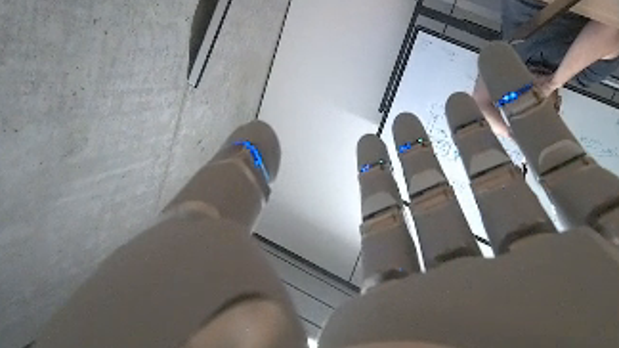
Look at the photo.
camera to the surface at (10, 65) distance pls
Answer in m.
Roughly 1.091 m from the viewpoint.
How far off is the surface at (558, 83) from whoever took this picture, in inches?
Somewhere near 53.3 in.
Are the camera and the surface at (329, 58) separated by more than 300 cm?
No
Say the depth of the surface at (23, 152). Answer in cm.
Roughly 122.5 cm from the viewpoint.
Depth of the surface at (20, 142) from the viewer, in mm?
It's roughly 1203 mm from the lens.
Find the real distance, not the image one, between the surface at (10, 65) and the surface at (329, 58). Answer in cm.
Best guess: 157.1 cm.
